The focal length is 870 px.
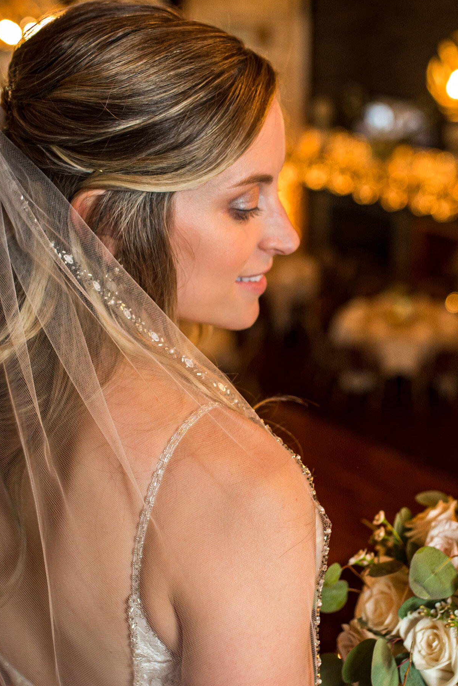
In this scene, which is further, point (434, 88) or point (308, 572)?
point (434, 88)

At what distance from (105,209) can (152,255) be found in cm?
8

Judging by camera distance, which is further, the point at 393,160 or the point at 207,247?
the point at 393,160

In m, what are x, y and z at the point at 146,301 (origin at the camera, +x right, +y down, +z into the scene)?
(-0.10, -0.05, 1.06)

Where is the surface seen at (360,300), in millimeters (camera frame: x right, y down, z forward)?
(1137, -366, 7535)

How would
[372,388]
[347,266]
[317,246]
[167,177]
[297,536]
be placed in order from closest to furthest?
1. [297,536]
2. [167,177]
3. [372,388]
4. [347,266]
5. [317,246]

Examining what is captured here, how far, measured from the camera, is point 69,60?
107cm

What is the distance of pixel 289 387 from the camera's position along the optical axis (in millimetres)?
7708

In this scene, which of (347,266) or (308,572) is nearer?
(308,572)

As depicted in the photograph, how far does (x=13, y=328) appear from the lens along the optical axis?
1.09 metres

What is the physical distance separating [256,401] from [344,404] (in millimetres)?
6179

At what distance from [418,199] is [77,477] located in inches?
344

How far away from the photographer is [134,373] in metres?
1.03

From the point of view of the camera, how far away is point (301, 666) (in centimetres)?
89

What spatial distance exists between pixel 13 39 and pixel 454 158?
15.5ft

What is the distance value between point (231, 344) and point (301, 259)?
183 centimetres

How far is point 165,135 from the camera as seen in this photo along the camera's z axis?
3.40 feet

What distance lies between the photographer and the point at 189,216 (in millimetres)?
1090

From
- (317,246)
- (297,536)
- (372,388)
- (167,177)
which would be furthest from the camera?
(317,246)

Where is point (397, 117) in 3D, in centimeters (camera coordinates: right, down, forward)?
(184, -245, 965)

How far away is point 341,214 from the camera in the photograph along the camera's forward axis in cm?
1092

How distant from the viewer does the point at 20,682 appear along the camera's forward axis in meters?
1.21

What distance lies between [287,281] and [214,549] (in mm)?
7791
